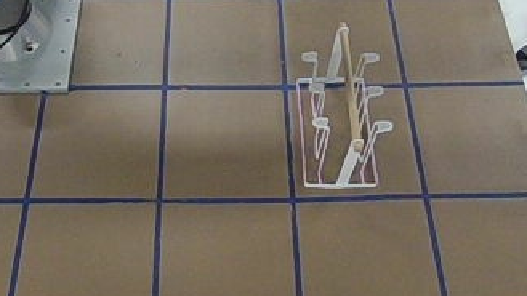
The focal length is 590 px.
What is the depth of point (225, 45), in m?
1.229
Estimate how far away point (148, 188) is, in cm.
107.4
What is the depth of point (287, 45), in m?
1.228
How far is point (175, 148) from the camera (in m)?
1.113
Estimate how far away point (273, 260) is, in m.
1.007
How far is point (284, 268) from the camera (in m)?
1.002
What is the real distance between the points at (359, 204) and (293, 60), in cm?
32.7
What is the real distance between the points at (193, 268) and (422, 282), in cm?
38.3
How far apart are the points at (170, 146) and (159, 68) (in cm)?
18.0
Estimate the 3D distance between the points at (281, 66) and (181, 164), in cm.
29.2
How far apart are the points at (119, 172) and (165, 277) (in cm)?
21.6
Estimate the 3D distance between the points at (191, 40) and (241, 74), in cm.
13.3
